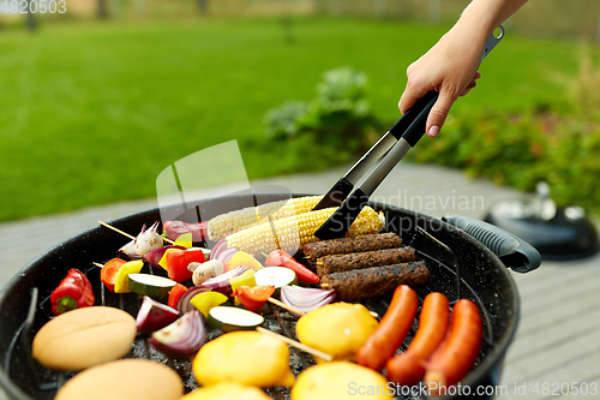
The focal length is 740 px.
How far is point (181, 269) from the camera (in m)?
0.758
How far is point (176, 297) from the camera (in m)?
0.713
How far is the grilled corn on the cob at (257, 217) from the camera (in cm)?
84.5
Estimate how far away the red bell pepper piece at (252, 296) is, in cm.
70.9
